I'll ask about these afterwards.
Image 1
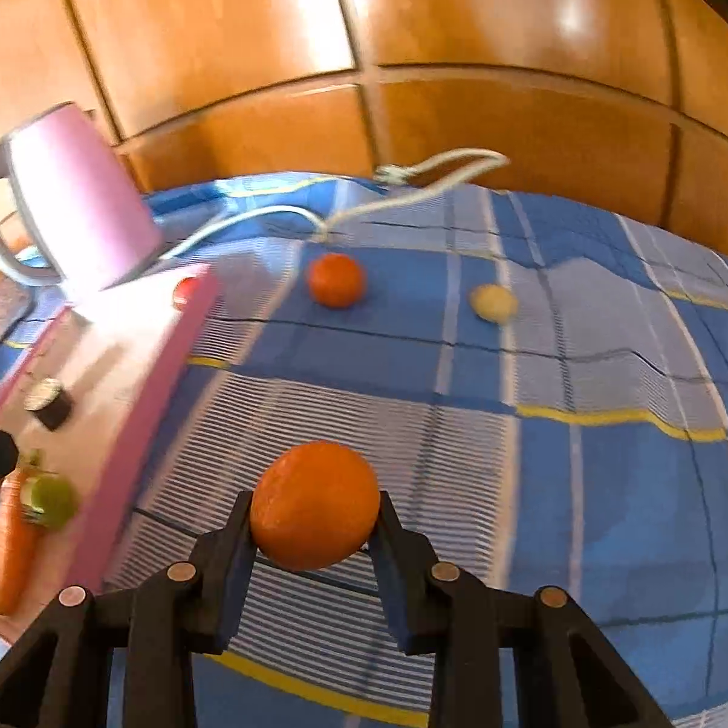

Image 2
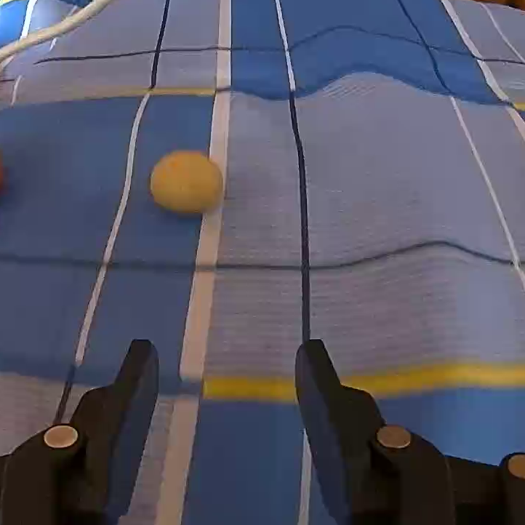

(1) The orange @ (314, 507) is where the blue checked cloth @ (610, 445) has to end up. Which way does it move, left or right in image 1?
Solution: Left.
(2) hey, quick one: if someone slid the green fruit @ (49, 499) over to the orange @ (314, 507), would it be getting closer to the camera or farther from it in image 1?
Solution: Closer.
